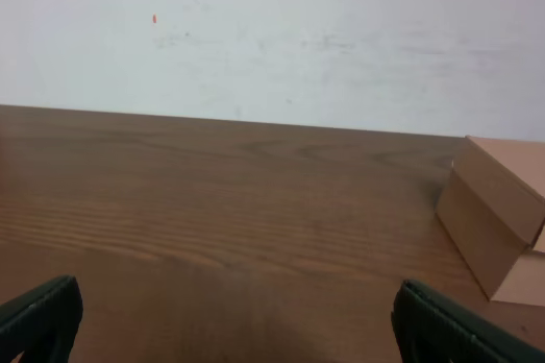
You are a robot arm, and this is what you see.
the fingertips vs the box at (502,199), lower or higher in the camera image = lower
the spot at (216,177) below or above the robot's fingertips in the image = above
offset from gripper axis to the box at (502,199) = 23.2 centimetres to the right, 7.4 centimetres down
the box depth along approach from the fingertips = 18.1 centimetres
